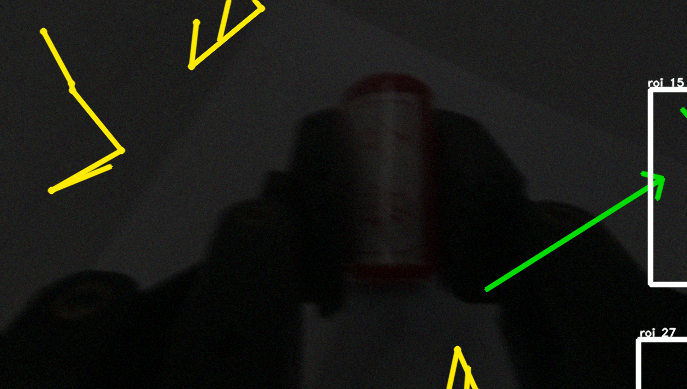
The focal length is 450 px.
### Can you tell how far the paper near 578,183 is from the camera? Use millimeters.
Approximately 131 millimeters

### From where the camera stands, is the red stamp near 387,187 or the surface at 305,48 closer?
The red stamp near 387,187

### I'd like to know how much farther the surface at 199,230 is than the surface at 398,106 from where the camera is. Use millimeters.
Approximately 27 millimeters

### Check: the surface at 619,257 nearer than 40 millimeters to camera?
No

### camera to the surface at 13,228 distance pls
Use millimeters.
Approximately 135 millimeters

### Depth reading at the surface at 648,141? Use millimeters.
Approximately 135 millimeters

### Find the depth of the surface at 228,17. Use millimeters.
Approximately 150 millimeters

